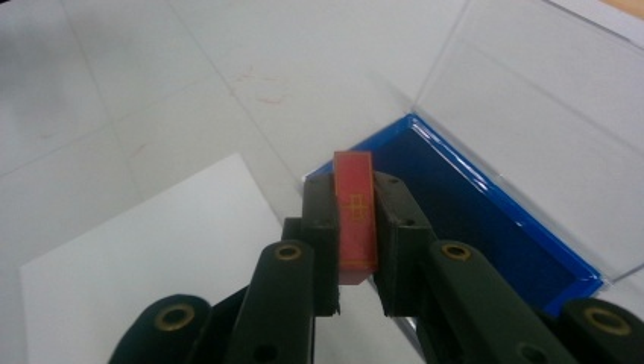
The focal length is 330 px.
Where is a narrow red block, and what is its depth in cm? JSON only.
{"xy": [351, 163], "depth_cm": 9.9}
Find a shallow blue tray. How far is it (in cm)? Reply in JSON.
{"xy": [474, 216], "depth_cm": 17.4}
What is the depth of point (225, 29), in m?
0.303
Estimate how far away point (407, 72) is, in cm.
25.5
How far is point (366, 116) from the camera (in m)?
0.236
